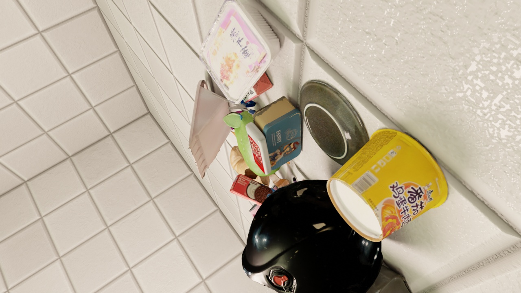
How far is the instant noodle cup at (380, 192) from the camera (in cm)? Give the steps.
Edges: (343, 218), (430, 153)
Real span across the view ~ 15.6 cm
Span in the image = sqrt((430 - 343)**2 + (218 - 153)**2) = 109 px
Focal length ~ 370 px
Depth = focal length * real span / span in the image = 370 * 15.6 / 109 = 53.0 cm
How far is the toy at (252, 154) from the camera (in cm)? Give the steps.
Edges: (228, 113), (268, 185)
Real span across the view ~ 21.4 cm
Span in the image = sqrt((268 - 228)**2 + (185 - 113)**2) = 82 px
Depth = focal length * real span / span in the image = 370 * 21.4 / 82 = 96.6 cm
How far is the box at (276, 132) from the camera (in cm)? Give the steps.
Edges: (271, 102), (292, 159)
Real span across the view ~ 12.7 cm
Span in the image = sqrt((292 - 271)**2 + (159 - 102)**2) = 61 px
Depth = focal length * real span / span in the image = 370 * 12.7 / 61 = 77.0 cm
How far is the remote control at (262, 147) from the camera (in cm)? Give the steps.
Edges: (252, 122), (267, 174)
Real span across the view ~ 11.4 cm
Span in the image = sqrt((267 - 252)**2 + (174 - 122)**2) = 54 px
Depth = focal length * real span / span in the image = 370 * 11.4 / 54 = 78.1 cm
